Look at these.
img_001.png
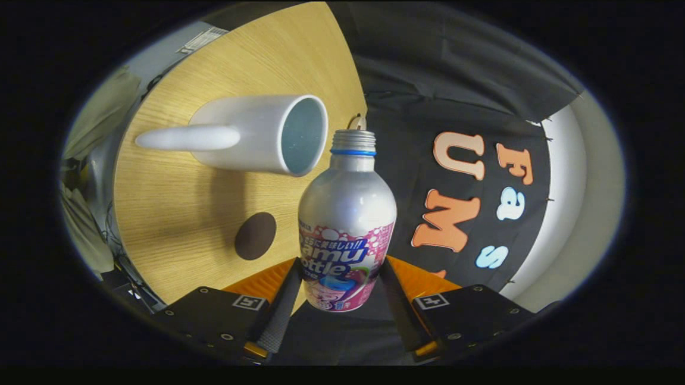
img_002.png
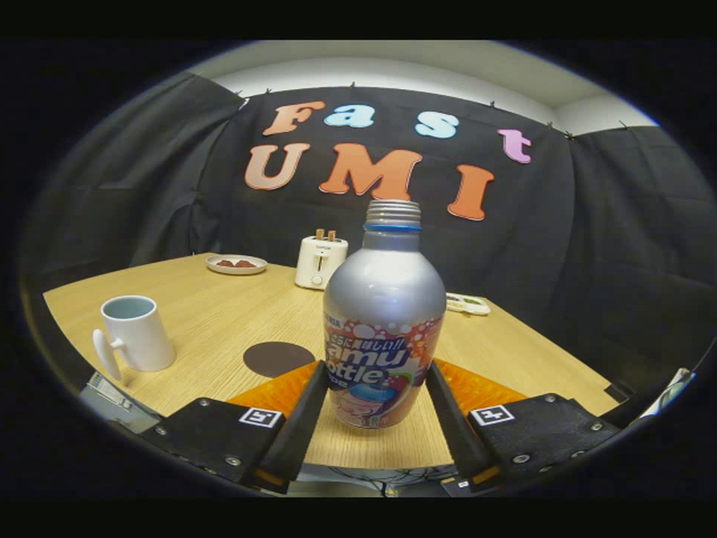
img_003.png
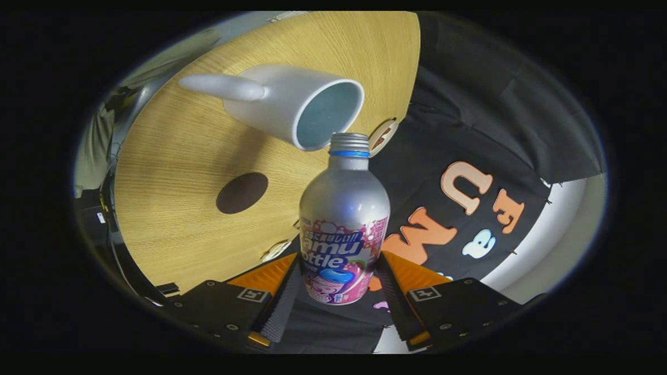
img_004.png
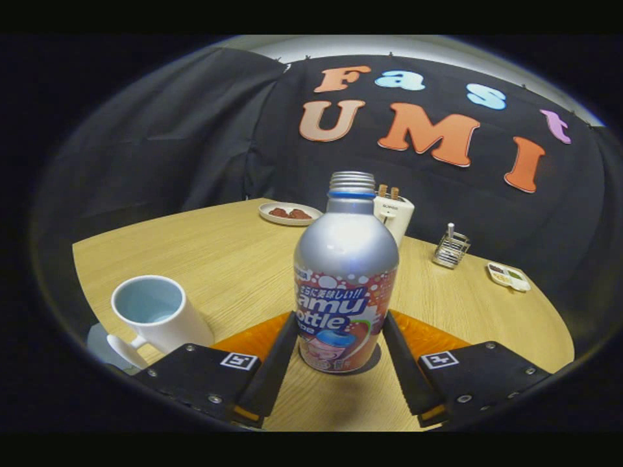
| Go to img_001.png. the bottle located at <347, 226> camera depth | 10cm |
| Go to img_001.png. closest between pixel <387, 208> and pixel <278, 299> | pixel <278, 299> |
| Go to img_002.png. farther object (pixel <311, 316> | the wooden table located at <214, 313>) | pixel <311, 316> |
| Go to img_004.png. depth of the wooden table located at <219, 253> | 39cm |
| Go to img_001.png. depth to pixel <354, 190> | 11cm |
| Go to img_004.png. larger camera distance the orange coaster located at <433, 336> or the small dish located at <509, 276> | the small dish |
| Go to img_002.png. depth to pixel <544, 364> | 31cm |
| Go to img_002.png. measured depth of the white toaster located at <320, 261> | 63cm |
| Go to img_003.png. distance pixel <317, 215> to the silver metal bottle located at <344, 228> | 2cm |
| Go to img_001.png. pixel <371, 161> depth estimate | 12cm |
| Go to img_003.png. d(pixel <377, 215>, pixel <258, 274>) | 9cm |
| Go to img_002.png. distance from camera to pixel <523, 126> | 65cm |
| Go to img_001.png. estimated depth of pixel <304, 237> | 12cm |
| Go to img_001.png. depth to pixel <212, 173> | 15cm |
